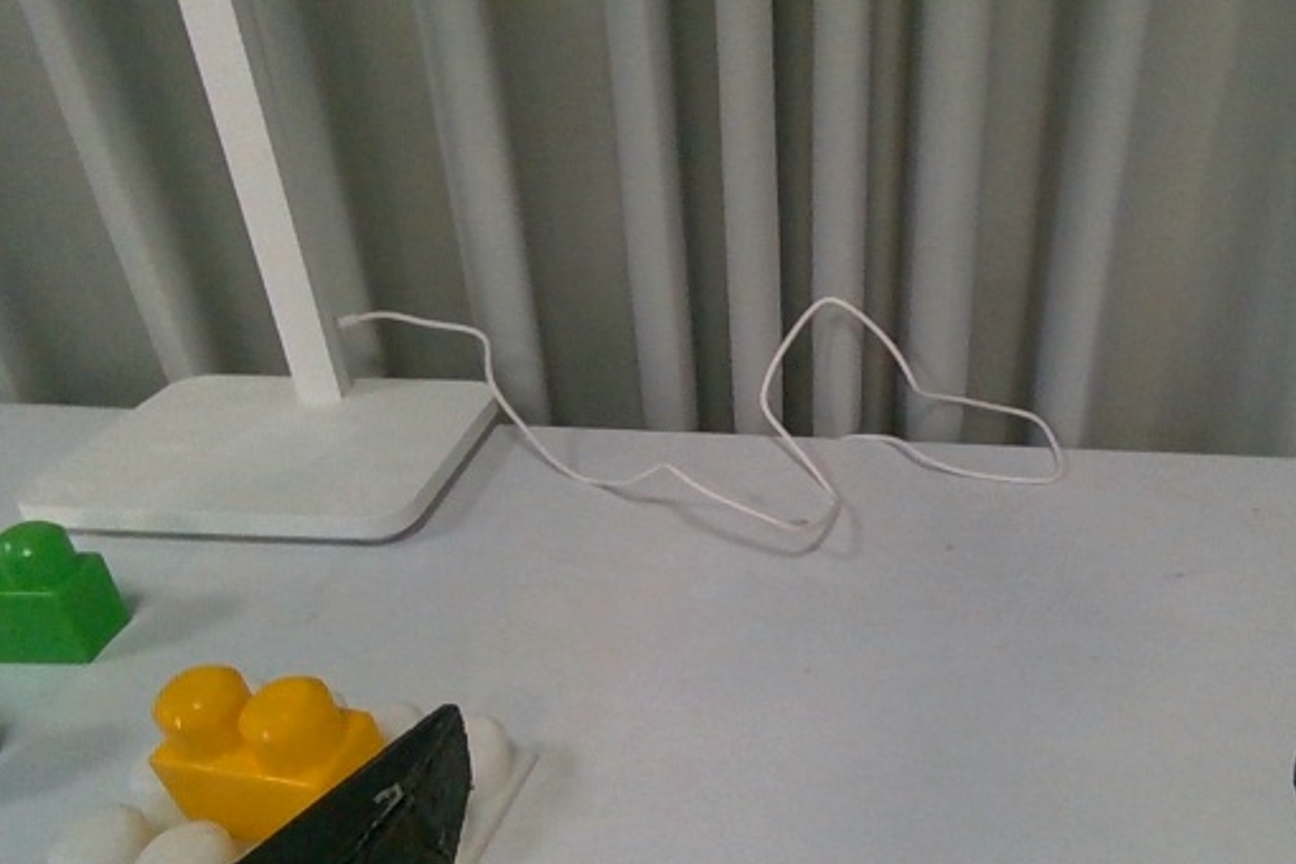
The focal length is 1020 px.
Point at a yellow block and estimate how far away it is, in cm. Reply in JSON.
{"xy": [240, 761], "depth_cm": 29.9}
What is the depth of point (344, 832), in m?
0.078
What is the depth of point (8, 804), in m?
0.356
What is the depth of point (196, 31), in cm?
49.1
